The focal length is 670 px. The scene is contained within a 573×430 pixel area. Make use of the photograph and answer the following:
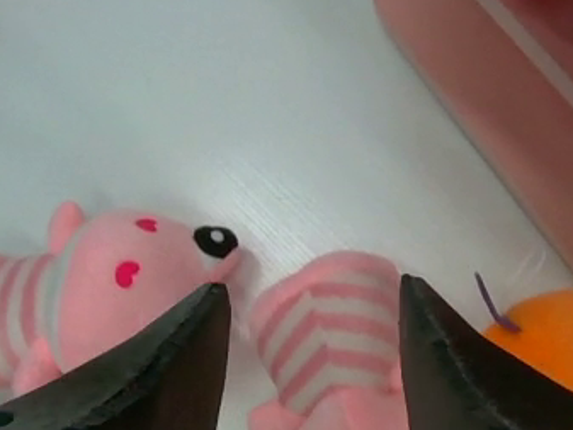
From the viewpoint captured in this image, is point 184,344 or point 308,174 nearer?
point 184,344

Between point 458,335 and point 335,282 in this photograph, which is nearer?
point 458,335

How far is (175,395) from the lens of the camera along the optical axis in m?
0.102

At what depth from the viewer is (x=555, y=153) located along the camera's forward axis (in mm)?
407

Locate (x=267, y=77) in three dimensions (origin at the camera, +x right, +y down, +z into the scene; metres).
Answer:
(-0.014, -0.105, 0.514)

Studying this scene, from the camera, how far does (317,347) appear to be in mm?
362

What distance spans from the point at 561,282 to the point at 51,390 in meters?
0.375

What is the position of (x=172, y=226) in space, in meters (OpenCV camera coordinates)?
(-0.071, 0.007, 0.431)

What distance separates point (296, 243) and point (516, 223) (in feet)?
0.480

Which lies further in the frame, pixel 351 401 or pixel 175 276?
pixel 175 276

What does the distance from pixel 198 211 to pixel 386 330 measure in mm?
181

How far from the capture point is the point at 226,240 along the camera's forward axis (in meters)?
0.440

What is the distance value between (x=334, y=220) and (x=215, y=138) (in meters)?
0.115

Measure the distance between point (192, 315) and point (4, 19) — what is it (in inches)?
22.56

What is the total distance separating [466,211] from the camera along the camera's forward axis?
437mm

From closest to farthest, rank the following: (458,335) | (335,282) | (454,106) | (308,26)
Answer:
(458,335) < (335,282) < (454,106) < (308,26)

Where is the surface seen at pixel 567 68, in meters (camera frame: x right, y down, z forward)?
(0.107, -0.056, 0.248)

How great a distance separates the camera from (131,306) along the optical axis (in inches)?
15.41

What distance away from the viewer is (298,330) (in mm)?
371

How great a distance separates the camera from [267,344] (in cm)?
38.8

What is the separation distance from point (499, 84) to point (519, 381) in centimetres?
37.9

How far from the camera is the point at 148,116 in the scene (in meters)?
0.531

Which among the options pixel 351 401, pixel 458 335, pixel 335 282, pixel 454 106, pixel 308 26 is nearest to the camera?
pixel 458 335
